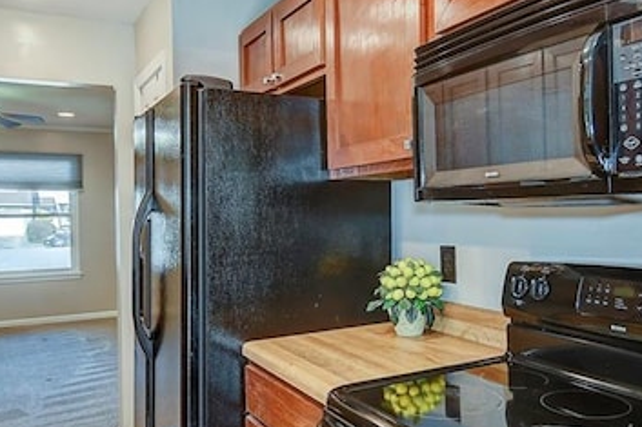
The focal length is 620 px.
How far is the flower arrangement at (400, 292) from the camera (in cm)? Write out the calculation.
Endpoints: (368, 303), (443, 303)
Physical size ≈ 22.7 cm
Size in the image = 443 − 368 = 75 px
Distance from the camera = focal length × physical size / size in the image = 620 × 22.7 / 75 = 187.7 cm
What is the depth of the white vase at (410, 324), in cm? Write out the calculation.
Endpoints: (393, 325), (427, 325)
Physical size ≈ 10.3 cm
Size in the image = 427 − 393 = 34 px
Distance from the camera = focal length × physical size / size in the image = 620 × 10.3 / 34 = 187.8 cm
